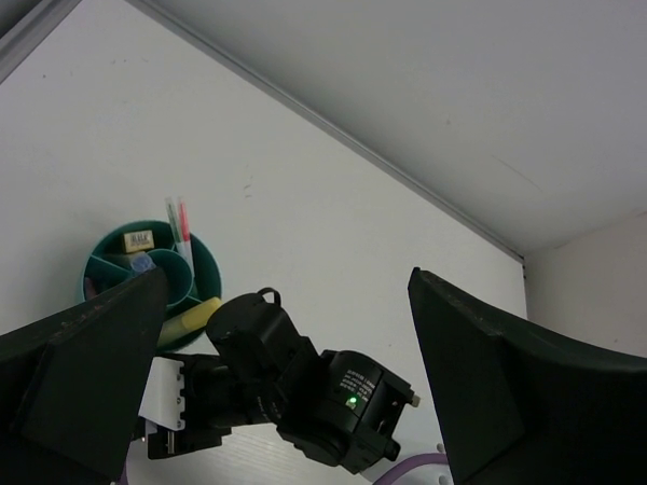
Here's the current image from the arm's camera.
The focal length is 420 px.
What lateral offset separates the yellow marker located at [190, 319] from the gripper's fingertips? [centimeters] left: 11.8
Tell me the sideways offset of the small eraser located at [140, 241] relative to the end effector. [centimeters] left: 18.0
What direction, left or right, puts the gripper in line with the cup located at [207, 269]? left
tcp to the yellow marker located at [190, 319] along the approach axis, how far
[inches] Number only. 5.4
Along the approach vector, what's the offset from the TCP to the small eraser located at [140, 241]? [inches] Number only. 8.5
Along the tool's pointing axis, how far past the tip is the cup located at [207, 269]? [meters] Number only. 0.205
